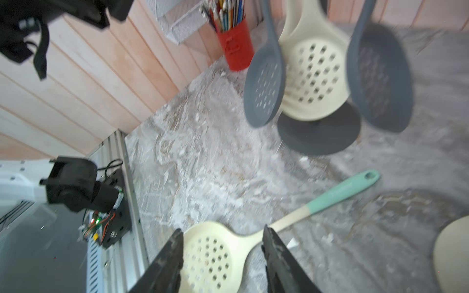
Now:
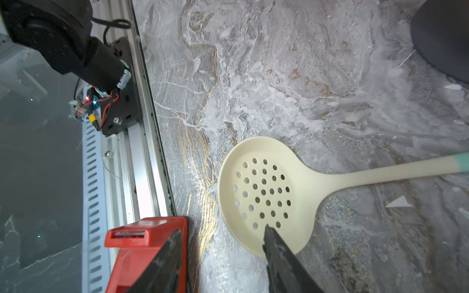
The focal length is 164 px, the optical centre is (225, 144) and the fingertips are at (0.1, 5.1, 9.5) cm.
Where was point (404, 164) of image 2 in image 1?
[289, 214]
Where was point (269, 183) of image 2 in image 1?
[211, 254]
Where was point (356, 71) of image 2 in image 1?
[255, 160]
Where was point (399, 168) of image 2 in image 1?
[286, 218]
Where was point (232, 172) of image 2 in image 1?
[186, 254]
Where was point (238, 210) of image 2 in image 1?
[188, 282]
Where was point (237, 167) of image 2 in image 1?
[187, 249]
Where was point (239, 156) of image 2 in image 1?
[189, 240]
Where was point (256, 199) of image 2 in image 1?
[201, 270]
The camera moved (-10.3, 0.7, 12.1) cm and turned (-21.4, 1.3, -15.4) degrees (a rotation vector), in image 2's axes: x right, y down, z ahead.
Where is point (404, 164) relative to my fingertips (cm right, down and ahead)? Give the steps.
Match in image 1: (289, 214)
Lens distortion: small
With the camera's turn undone = (289, 214) rotated by (21.4, -1.3, 15.4) degrees = (268, 161)
Shift in x = 268 - 404 = -136 px
Pixels from centre = 268 - 225 = 43 px
Depth = (focal length * move right - pixels from centre * move ahead) / shift = (164 * (-10.3) - 43 * 12.1) / (-136) = (-1689.2 - 520.3) / (-136) = -2209.5 / (-136) = 16.2 cm
Right of the camera ~ 17.8 cm
Down from the camera ~ 1.8 cm
From the fingertips = (right, down, depth) - fingertips = (17.8, 1.8, 16.2) - (0.1, 5.1, 9.5) = (17.7, -3.3, 6.7) cm
Would the fingertips close on that exact spot? no
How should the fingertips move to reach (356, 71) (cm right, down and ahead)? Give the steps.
Match in image 1: (255, 160)
Lens distortion: small
With the camera's turn undone = (255, 160) rotated by (21.4, -1.3, 15.4) degrees = (255, 106)
Shift in x = 255 - 356 = -101 px
Pixels from centre = 255 - 225 = 30 px
Depth = (focal length * move right - pixels from centre * move ahead) / shift = (164 * (-10.3) - 30 * 12.1) / (-101) = (-1689.2 - 363) / (-101) = -2052.2 / (-101) = 20.3 cm
Right of the camera ~ 16.4 cm
Down from the camera ~ -8.5 cm
From the fingertips = (right, down, depth) - fingertips = (16.4, -8.5, 20.3) - (0.1, 5.1, 9.5) = (16.3, -13.6, 10.8) cm
Would the fingertips close on that exact spot? no
